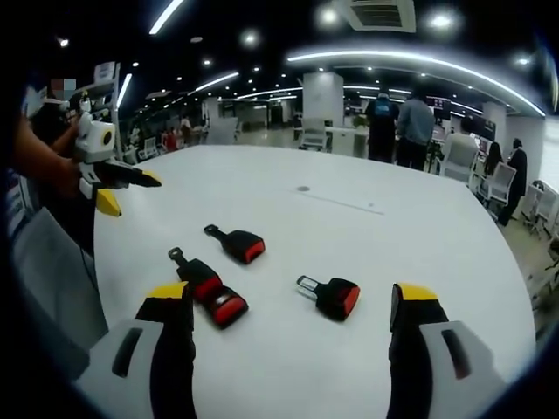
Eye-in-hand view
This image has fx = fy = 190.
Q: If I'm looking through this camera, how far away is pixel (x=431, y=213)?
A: 0.43m
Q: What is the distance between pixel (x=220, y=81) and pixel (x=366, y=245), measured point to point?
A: 6.73m
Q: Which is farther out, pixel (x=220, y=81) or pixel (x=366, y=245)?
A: Pixel (x=220, y=81)
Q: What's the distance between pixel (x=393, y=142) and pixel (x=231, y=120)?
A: 2.21m
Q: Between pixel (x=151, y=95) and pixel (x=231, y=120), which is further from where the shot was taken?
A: Pixel (x=151, y=95)
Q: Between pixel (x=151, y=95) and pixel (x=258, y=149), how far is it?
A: 6.12m
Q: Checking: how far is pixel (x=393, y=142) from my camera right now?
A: 2.25m
